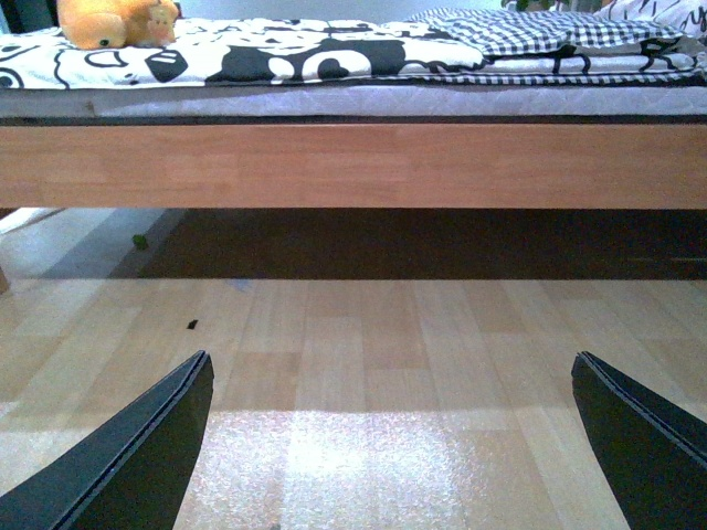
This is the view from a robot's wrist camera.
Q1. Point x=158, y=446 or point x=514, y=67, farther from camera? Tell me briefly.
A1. Of point x=158, y=446 and point x=514, y=67, the more remote from the camera is point x=514, y=67.

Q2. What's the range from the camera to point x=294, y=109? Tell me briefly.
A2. From the lens, point x=294, y=109 is about 80.0 cm away.

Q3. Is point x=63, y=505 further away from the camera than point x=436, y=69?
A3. no

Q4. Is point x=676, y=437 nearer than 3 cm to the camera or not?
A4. no

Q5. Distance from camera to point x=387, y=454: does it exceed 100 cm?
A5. no

